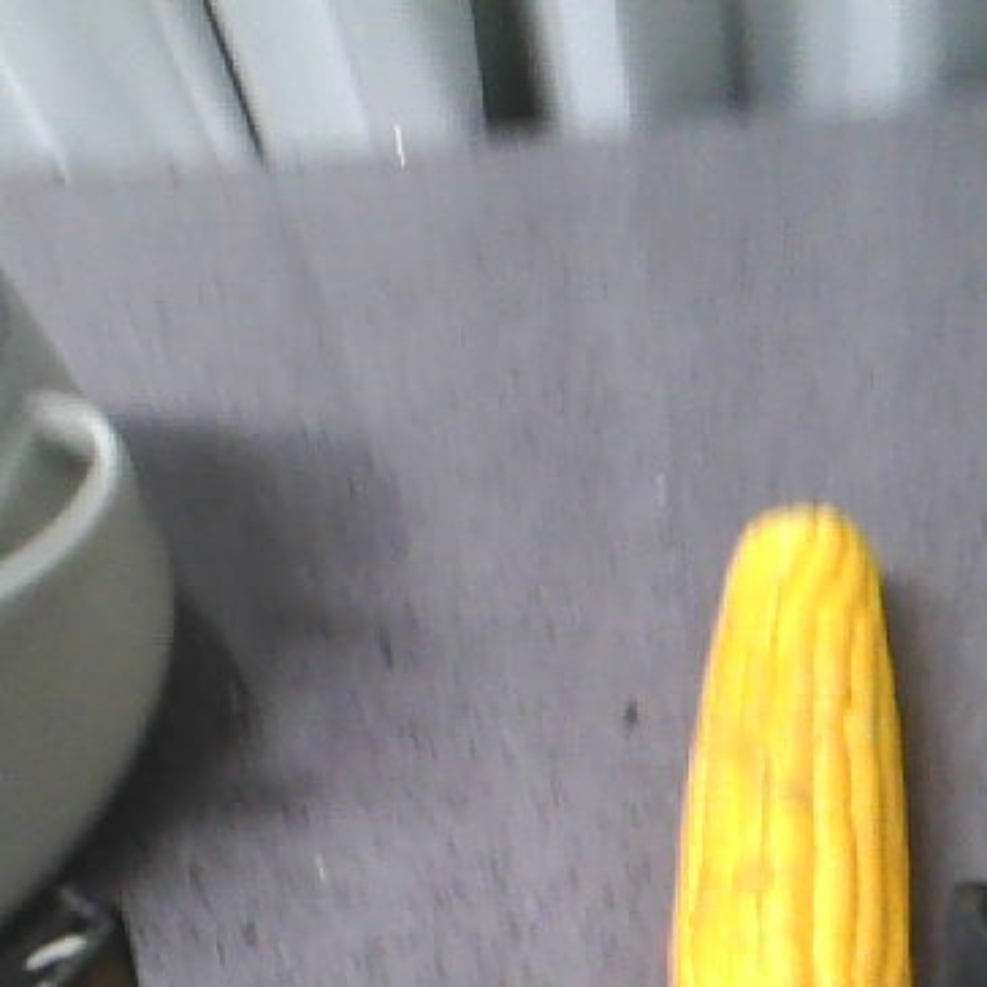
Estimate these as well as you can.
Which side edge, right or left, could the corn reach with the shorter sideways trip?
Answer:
right
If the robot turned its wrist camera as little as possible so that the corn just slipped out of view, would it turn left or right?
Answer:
left
